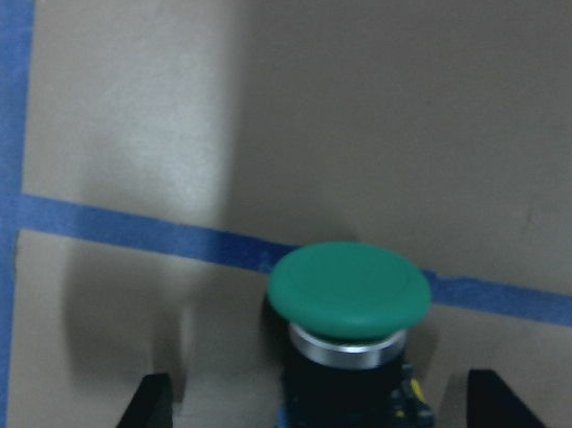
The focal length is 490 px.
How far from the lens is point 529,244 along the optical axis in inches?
5.48

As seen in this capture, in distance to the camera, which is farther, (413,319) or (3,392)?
(3,392)

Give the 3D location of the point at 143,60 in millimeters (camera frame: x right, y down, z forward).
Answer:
(-37, -40, 125)

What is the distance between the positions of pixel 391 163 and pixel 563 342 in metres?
0.080

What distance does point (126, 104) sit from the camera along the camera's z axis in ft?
0.419

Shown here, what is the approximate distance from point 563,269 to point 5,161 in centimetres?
16.0

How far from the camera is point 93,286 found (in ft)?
0.467

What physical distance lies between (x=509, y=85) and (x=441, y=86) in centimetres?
1.8

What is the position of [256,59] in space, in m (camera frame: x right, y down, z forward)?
(-0.008, -0.040, 0.125)

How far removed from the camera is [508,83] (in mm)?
125

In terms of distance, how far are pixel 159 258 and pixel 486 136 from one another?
0.096m

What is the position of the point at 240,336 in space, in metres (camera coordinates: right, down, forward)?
(-0.014, 0.038, 0.150)

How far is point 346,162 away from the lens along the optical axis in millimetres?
130

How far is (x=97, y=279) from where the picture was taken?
142 mm

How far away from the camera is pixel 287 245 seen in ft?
0.463

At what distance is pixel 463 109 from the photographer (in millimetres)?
127

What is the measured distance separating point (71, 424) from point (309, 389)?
80 mm

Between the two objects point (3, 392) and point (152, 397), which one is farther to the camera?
point (3, 392)

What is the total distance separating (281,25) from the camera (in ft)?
0.403

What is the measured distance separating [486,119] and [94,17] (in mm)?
104
